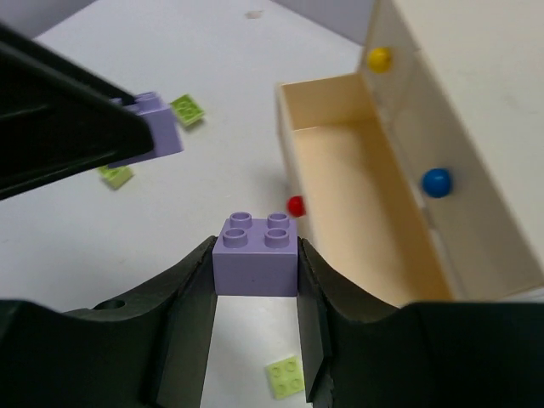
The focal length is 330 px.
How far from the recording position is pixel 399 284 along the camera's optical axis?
29.5 centimetres

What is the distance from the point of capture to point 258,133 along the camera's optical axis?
47.8 cm

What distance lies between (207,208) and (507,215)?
333 millimetres

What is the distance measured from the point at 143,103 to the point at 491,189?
6.73 inches

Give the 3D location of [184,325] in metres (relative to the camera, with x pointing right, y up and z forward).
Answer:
(-0.022, -0.029, 0.084)

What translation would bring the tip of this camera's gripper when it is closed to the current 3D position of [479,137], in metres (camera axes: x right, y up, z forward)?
(0.117, 0.055, 0.026)

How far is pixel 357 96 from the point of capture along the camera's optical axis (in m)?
0.340

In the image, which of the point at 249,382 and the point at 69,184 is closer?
the point at 249,382

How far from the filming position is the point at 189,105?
48.0cm

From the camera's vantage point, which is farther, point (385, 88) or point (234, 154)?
point (234, 154)

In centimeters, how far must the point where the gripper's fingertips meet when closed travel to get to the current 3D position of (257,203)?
28.2

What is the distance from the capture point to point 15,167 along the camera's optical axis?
0.112 metres

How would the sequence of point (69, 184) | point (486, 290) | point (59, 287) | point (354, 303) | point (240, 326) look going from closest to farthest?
1. point (354, 303)
2. point (486, 290)
3. point (240, 326)
4. point (59, 287)
5. point (69, 184)

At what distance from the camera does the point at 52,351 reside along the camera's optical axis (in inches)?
1.54

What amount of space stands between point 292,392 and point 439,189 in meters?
0.237

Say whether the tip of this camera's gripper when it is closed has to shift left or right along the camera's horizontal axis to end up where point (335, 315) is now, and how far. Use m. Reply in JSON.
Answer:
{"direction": "right", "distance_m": 0.019}

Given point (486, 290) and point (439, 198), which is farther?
point (439, 198)

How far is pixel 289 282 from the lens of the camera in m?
0.124

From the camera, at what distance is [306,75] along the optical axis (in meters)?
0.525

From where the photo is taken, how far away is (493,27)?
8.35 inches

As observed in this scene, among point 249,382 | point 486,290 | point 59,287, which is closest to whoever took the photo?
point 486,290

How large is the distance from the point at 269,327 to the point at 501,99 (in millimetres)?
293

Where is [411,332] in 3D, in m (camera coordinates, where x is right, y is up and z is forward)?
(0.015, -0.013, 0.035)

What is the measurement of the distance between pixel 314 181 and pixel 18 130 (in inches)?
10.54

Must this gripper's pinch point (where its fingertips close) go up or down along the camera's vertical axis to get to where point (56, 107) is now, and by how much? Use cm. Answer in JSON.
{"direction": "up", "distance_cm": 5.1}

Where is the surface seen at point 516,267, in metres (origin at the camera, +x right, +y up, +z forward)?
(0.118, -0.028, 0.159)

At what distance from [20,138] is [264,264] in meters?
0.093
